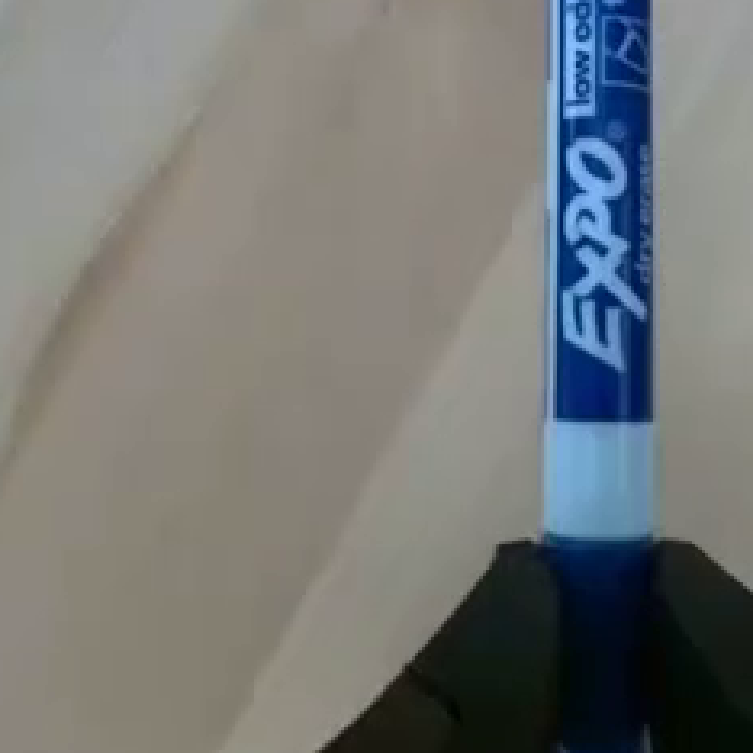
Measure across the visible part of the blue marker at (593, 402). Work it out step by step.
Real size ≈ 1.0 cm
Opposite edges: (548, 402), (651, 402)
Size in the image = 651 − 548 = 103 px
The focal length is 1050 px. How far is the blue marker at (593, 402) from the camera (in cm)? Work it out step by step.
Distance from the camera = focal length × real size / size in the image = 1050 × 1.0 / 103 = 10.2 cm
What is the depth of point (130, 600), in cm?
14.2
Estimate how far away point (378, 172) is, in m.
0.142
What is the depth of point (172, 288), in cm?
14.4
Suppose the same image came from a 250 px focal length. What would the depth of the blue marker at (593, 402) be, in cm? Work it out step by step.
Distance from the camera = focal length × real size / size in the image = 250 × 1.0 / 103 = 2.4 cm
